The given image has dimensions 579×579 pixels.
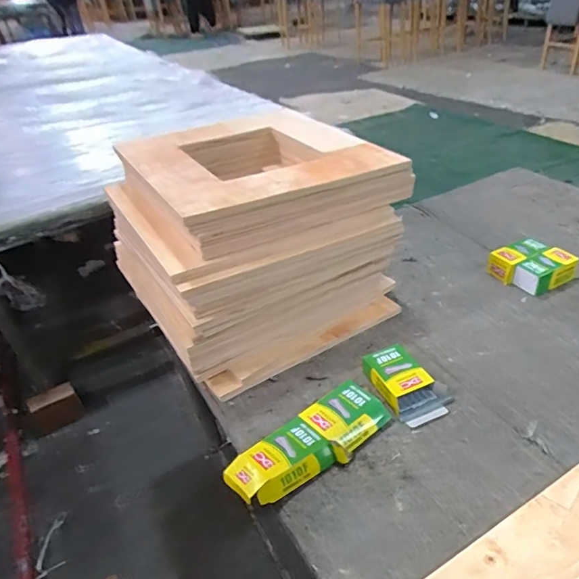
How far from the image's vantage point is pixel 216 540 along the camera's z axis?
3.756 ft

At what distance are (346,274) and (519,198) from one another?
2.447 feet

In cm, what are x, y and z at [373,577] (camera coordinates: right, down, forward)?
(10.1, 34.6, 53.5)

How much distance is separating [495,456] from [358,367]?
0.27 meters

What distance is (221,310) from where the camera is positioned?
75.1 cm

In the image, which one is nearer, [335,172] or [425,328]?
[335,172]

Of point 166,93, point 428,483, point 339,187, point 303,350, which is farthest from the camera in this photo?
point 166,93

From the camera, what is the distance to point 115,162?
5.184ft

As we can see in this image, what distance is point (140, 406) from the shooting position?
1.58m

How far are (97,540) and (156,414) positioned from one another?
41.6 centimetres

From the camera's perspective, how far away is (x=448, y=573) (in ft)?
1.68

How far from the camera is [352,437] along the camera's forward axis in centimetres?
69.7

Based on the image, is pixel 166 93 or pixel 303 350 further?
pixel 166 93

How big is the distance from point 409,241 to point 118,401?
108.6cm

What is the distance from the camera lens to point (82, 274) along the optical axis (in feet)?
7.50

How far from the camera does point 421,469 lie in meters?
0.65

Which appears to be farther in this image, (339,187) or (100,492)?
(100,492)

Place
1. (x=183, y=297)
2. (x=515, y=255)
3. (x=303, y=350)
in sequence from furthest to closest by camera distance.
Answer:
(x=515, y=255) > (x=303, y=350) > (x=183, y=297)

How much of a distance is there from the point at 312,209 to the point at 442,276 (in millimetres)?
421

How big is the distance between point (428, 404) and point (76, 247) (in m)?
2.10

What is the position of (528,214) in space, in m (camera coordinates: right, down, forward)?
(0.637, -0.200, 1.237)

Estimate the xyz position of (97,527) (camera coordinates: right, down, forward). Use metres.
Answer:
(-0.488, 0.611, 1.213)

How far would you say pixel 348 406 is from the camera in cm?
73.1
